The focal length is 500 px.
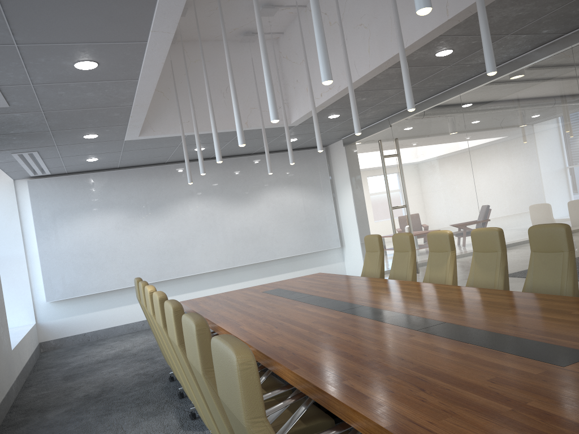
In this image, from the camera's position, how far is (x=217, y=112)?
835 cm

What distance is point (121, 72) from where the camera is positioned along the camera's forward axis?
487cm

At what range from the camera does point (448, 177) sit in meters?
8.44

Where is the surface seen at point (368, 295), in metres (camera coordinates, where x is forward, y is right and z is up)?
(5.35, 0.84, -0.84)

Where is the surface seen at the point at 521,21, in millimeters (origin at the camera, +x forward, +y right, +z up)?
(5296, 2446, 2063)

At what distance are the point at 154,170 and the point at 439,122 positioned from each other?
5.97m

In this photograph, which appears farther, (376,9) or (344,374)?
(376,9)

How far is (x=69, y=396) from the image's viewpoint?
21.6 ft

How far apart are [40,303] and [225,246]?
12.8 ft

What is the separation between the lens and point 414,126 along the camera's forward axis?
9.10m

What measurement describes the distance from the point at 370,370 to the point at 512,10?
13.0ft

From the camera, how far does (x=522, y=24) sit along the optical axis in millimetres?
5380

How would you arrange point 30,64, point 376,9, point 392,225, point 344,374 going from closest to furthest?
point 344,374 → point 30,64 → point 376,9 → point 392,225

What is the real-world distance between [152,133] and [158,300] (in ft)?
15.1

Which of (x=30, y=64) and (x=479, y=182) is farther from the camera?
(x=479, y=182)

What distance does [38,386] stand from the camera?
733cm

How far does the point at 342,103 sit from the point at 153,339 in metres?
5.57

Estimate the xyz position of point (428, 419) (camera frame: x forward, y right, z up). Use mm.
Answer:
(2112, 587, -854)

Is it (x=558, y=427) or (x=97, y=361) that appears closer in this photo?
(x=558, y=427)

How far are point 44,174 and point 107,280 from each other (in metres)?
2.45

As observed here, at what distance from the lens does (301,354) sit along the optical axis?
136 inches

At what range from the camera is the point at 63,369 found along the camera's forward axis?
8220 mm

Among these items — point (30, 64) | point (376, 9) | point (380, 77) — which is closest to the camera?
point (30, 64)
